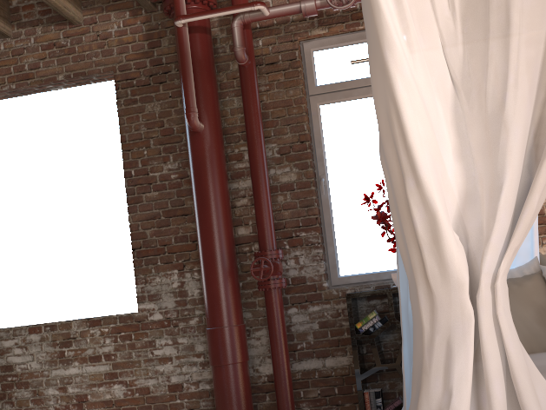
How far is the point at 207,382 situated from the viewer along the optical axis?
548 cm

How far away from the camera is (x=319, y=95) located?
553cm

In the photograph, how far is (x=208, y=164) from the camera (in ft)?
17.3

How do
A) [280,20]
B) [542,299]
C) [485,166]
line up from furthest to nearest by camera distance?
[280,20] → [542,299] → [485,166]

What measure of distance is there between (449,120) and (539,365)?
1.65m

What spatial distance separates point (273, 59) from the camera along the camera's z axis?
5.56 meters

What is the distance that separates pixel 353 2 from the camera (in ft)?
16.3

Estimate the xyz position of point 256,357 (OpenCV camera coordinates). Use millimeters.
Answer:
(-111, 1083, 5412)

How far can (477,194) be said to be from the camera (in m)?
1.81

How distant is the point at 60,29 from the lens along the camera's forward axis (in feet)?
19.5

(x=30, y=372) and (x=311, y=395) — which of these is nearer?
(x=311, y=395)

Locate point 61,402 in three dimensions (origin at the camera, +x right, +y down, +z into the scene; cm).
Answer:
(-157, 147, 572)

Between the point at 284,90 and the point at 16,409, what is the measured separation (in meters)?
3.10

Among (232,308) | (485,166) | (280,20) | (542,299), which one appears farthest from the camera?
(280,20)

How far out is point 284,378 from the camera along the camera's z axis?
5110 millimetres

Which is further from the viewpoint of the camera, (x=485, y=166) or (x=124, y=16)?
(x=124, y=16)

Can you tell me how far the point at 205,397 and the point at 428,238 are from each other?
4029 millimetres

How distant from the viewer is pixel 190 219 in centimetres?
560

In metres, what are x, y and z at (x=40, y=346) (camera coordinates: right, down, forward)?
(-1.74, 1.06, 5.79)

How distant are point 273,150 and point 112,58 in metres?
1.43

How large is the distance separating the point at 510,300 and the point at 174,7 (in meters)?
3.05

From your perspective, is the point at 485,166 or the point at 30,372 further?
the point at 30,372

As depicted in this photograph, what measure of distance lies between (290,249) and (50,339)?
76.6 inches
